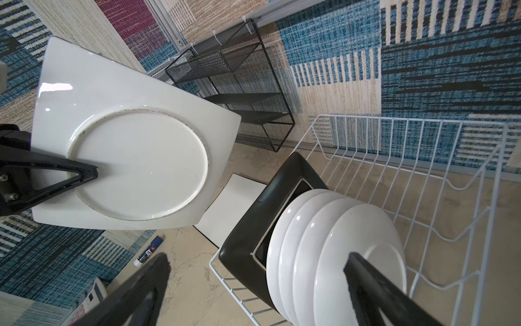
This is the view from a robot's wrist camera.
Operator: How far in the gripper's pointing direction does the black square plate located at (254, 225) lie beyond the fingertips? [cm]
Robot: About 13.2 centimetres.
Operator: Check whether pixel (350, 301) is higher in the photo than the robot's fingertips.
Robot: No.
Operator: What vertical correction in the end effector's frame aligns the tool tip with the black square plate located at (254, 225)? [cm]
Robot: Down: 10.6 centimetres.
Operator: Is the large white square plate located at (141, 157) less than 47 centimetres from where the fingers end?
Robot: yes
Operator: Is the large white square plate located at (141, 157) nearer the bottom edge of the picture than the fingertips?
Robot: No.
